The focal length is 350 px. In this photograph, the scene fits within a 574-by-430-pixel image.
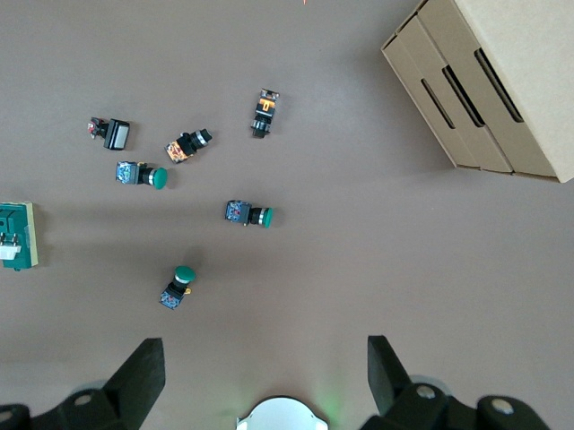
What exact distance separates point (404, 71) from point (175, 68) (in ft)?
1.231

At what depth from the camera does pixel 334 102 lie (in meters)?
0.588

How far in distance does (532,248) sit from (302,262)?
16.67 inches

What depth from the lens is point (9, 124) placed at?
60.7 centimetres

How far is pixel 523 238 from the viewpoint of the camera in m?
0.629

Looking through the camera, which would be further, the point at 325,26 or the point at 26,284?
the point at 26,284

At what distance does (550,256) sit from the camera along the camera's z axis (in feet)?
2.083

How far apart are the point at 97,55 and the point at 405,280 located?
0.675 meters

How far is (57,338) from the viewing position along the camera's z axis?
0.692 meters

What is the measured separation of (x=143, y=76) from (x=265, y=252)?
1.214ft

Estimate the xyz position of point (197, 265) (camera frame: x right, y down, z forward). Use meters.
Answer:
(-0.172, 0.093, 0.654)

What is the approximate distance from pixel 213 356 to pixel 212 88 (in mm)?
512

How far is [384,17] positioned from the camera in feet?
1.834

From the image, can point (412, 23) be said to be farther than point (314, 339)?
No

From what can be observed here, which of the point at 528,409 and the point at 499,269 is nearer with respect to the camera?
the point at 528,409

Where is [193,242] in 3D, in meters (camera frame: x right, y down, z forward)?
(-0.178, 0.048, 0.644)

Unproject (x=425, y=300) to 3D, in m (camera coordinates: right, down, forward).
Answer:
(0.260, 0.161, 0.659)

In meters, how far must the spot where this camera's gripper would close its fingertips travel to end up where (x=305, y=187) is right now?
0.470

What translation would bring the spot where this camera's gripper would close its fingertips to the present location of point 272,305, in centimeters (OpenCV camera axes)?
(-2.2, 11.1, 50.3)

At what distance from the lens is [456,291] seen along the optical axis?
2.144 ft

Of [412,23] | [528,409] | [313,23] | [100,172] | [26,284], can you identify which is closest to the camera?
[528,409]

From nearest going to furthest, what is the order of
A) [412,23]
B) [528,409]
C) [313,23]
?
[528,409]
[412,23]
[313,23]

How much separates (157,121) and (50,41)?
0.707 feet

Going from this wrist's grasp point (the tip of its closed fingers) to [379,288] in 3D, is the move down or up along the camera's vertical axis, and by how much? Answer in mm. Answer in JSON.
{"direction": "down", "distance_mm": 76}

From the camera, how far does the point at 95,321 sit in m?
0.682

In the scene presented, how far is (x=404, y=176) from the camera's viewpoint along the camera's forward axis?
0.611 metres

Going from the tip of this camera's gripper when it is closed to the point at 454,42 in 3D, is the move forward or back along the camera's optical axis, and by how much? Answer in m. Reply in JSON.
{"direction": "forward", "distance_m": 0.210}
